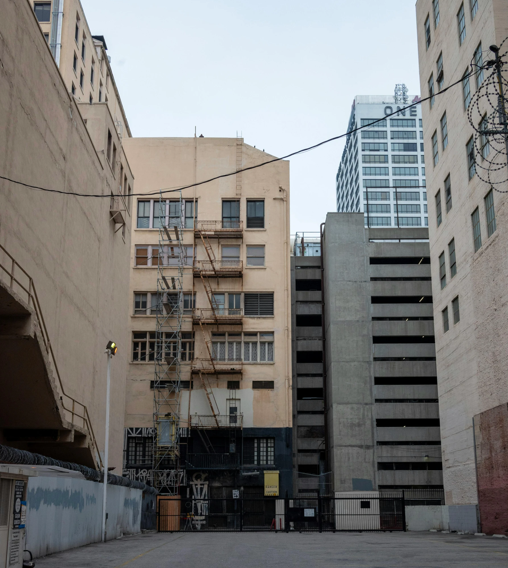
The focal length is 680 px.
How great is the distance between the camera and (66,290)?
2998 centimetres

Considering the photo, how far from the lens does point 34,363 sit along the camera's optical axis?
19.7 metres

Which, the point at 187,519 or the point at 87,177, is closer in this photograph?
the point at 87,177

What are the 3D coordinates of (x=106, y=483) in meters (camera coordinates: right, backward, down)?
(-5.54, -25.64, 7.51)

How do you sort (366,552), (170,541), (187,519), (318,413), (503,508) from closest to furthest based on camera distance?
(366,552) < (170,541) < (503,508) < (187,519) < (318,413)

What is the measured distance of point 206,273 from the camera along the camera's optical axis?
181 feet

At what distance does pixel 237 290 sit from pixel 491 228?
25328 mm

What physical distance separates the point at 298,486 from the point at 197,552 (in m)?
48.0

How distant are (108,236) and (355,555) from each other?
2542 centimetres

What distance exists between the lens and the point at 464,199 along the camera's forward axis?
3854cm

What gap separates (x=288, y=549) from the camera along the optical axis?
2033 centimetres

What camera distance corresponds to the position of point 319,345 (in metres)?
72.5

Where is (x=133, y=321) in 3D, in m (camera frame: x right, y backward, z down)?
(-9.78, -55.49, 3.05)

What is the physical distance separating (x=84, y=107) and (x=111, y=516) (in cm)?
2243

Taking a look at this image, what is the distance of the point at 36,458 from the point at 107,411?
9507mm

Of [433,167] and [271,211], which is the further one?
[271,211]

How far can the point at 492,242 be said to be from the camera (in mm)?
34074

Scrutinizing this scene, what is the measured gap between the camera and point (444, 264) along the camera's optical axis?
140 ft

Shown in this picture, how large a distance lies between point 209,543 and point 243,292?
32629mm

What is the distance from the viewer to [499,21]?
34.2 meters

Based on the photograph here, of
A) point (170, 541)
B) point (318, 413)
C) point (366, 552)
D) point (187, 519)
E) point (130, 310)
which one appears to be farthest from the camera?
point (318, 413)

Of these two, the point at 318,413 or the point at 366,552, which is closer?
the point at 366,552

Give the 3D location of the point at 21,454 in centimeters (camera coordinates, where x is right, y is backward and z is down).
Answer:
(-532, -1559, 390)
